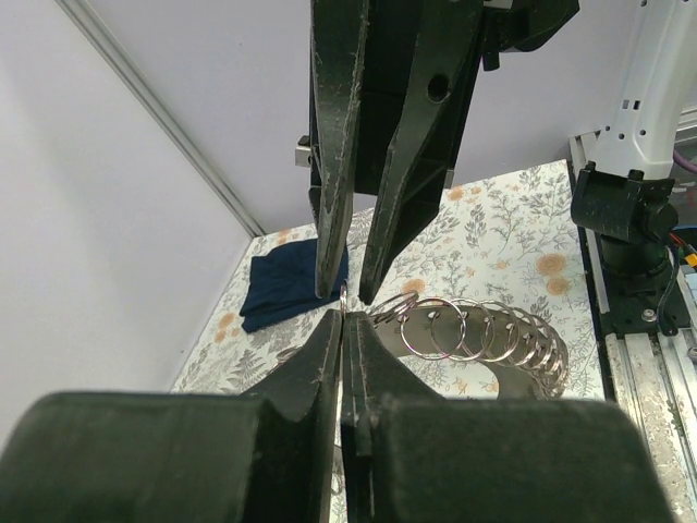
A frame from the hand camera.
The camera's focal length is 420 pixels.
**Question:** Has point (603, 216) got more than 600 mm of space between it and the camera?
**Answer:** no

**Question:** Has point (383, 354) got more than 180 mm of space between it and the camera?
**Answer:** no

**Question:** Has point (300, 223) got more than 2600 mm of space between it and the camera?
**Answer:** no

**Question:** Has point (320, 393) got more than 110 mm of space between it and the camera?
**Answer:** no

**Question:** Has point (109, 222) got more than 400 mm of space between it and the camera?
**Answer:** yes

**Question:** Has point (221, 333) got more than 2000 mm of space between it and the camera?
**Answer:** no

